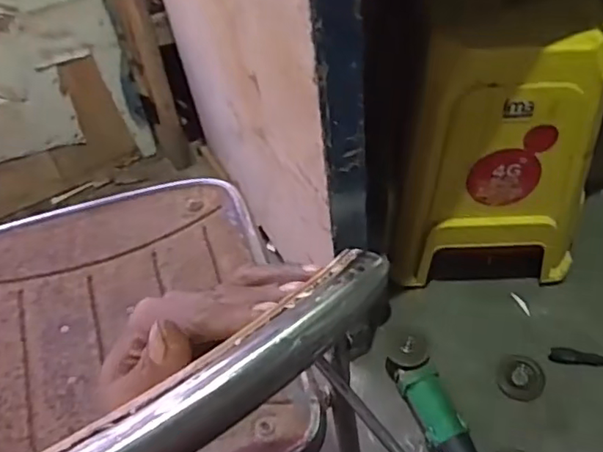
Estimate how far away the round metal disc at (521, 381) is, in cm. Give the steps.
Edge pixels: (496, 378), (545, 378)
True size ≈ 8.5 cm
Apparent size = 545 − 496 = 49 px
Focal length ≈ 580 px
Depth = focal length × true size ÷ apparent size = 580 × 8.5 ÷ 49 = 100.6 cm
